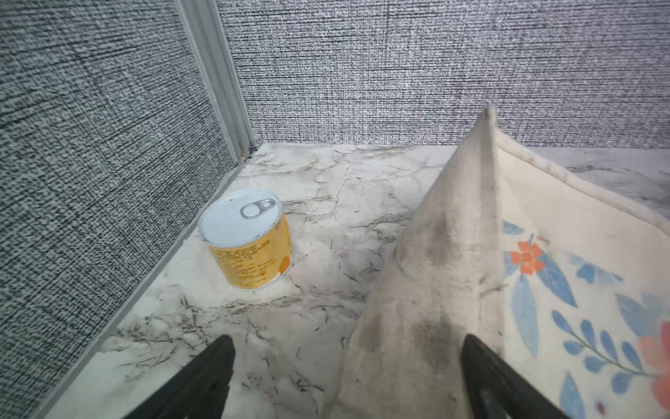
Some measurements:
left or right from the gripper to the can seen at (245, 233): left
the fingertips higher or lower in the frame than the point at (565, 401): higher
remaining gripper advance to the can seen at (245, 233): 11 cm
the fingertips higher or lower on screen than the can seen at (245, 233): lower
